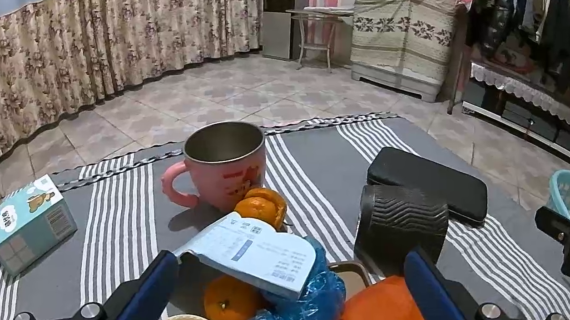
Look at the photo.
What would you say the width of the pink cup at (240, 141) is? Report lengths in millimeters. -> roughly 76 millimeters
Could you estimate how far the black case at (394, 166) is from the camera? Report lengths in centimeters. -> roughly 33 centimeters
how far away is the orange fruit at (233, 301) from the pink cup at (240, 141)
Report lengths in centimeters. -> roughly 17 centimeters
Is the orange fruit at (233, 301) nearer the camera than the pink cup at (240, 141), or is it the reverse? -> the orange fruit
